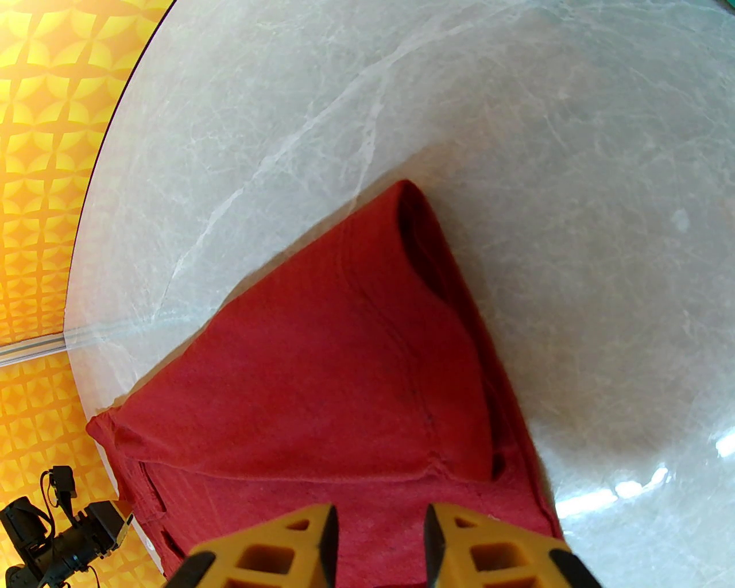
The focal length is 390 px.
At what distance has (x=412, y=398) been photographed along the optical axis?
114 mm

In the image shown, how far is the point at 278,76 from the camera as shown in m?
0.141

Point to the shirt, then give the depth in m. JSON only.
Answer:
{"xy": [322, 373], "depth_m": 0.133}

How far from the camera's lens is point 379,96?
115mm

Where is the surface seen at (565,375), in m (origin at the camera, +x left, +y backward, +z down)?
(-0.053, -0.095, 0.017)

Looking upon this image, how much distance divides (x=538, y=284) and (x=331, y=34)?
12.2 cm

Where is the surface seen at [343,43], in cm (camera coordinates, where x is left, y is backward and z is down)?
(1.0, -11.9, -10.3)

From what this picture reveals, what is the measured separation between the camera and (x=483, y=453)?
4.06 inches

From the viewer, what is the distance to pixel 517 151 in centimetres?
9.3

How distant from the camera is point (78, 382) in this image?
20.42 inches

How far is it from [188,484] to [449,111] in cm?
29.1

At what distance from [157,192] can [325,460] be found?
201mm

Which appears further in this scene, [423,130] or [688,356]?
[423,130]

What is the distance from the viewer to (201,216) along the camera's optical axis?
0.184 meters

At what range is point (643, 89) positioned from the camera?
6.7 cm

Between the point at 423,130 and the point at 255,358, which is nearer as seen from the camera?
the point at 423,130

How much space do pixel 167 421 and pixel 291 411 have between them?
13.8cm

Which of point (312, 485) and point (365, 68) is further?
point (312, 485)
